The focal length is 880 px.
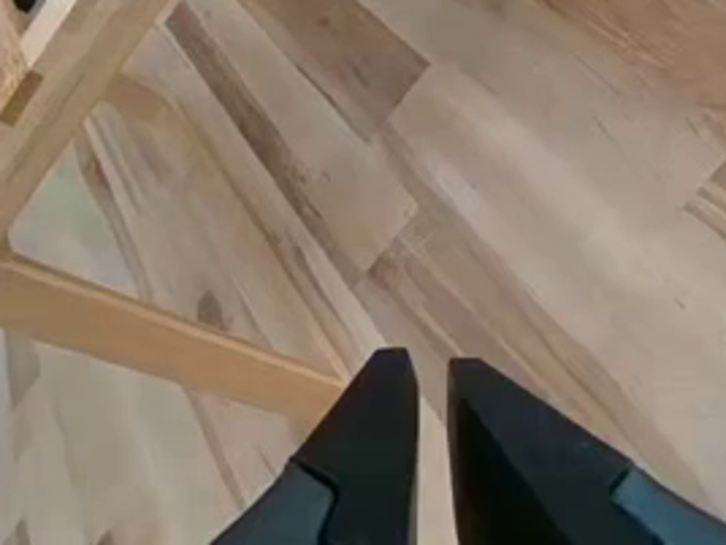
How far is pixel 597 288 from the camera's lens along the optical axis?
281 mm

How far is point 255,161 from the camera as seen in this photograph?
0.430m

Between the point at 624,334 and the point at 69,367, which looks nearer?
the point at 624,334

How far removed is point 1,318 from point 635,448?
182mm

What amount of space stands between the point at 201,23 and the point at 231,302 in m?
0.194

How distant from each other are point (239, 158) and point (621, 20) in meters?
0.205

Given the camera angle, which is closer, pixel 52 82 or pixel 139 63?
pixel 52 82

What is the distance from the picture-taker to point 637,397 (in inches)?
10.23

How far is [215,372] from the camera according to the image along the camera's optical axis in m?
0.292

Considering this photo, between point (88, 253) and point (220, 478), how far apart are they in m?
0.199

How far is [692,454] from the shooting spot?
0.245 metres

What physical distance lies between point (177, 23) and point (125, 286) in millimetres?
171

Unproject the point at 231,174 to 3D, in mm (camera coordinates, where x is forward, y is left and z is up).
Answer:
(440, 66, 49)

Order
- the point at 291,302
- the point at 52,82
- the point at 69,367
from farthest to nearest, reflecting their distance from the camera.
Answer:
1. the point at 69,367
2. the point at 291,302
3. the point at 52,82

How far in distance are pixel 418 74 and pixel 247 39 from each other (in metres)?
0.139

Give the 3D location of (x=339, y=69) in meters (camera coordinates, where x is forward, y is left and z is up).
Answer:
(0.408, 0.011, 0.095)

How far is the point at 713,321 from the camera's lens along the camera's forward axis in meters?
0.252

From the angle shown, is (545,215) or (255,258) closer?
(545,215)

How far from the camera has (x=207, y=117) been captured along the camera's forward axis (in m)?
0.471

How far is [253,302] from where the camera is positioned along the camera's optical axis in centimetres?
39.6

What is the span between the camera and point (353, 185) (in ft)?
1.233

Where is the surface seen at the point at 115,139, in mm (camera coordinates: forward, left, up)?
(537, 152, 82)

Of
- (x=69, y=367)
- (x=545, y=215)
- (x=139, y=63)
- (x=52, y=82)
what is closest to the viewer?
(x=52, y=82)
